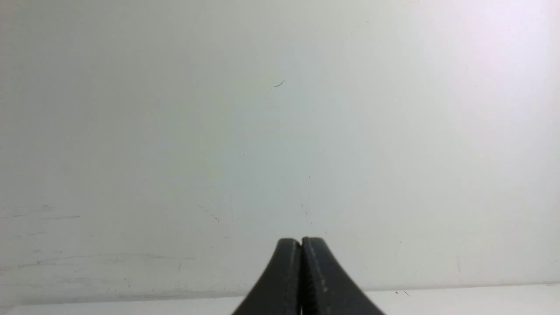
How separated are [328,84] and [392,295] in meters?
0.436

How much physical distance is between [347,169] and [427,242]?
0.212 metres

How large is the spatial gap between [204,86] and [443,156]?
1.606ft

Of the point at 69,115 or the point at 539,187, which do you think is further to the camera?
the point at 69,115

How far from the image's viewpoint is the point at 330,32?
739 mm

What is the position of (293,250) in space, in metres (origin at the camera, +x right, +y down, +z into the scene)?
(0.001, 0.023, 0.105)

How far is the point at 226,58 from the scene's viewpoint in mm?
788

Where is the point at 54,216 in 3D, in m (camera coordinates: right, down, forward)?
(-0.553, 0.123, 0.942)

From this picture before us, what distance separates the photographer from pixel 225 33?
2.549ft

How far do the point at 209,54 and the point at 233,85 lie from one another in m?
0.077

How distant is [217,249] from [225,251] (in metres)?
0.019

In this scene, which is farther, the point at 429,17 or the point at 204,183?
the point at 204,183

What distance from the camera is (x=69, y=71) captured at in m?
0.851

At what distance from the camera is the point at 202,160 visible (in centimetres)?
84.9

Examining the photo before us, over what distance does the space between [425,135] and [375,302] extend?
13.22 inches

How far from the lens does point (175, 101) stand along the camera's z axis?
0.828m

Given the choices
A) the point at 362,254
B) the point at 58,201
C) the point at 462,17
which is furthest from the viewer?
the point at 58,201

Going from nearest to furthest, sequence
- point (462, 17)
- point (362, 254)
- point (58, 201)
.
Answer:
1. point (462, 17)
2. point (362, 254)
3. point (58, 201)

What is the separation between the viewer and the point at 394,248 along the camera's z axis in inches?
31.58

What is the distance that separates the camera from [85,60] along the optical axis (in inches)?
33.02

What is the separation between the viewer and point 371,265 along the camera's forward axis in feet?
2.687

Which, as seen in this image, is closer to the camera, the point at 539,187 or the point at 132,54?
the point at 539,187

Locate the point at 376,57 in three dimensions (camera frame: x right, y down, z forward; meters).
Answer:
(0.162, -0.197, 0.734)
